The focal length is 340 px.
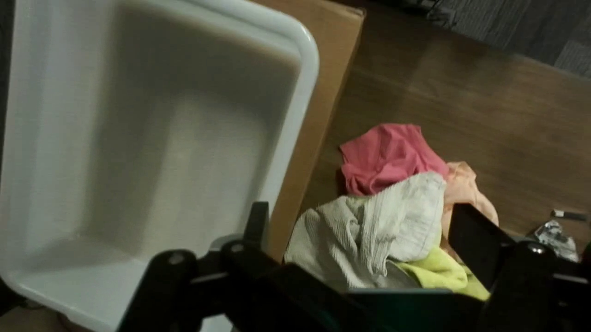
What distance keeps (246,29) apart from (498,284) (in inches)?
11.97

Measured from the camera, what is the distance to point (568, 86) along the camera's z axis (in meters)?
0.556

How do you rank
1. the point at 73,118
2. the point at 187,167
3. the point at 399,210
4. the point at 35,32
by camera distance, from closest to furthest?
the point at 35,32 → the point at 73,118 → the point at 187,167 → the point at 399,210

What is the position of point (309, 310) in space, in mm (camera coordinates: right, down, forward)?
(3, 34, 80)

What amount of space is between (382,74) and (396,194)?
0.211 meters

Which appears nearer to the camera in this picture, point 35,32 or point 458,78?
point 35,32

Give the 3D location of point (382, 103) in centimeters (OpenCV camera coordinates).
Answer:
(15.4, -11.5, 60.8)

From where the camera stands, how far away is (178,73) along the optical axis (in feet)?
1.203

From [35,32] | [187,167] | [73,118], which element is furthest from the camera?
[187,167]

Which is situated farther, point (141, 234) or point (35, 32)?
point (141, 234)

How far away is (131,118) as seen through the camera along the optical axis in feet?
1.243

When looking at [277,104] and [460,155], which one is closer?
[277,104]

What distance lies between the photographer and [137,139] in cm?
39.4

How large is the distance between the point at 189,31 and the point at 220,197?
190mm

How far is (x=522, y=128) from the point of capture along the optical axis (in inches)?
22.92

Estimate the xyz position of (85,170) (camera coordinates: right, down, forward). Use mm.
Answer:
(-242, 3, 388)

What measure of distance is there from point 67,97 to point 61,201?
0.118 metres

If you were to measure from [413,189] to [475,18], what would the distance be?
949 millimetres

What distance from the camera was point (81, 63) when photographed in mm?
330

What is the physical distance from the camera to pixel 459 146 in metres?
0.605

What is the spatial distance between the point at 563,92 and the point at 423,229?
32.5 cm

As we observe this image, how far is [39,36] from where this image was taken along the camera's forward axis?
295 millimetres

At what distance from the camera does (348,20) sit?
0.340 metres
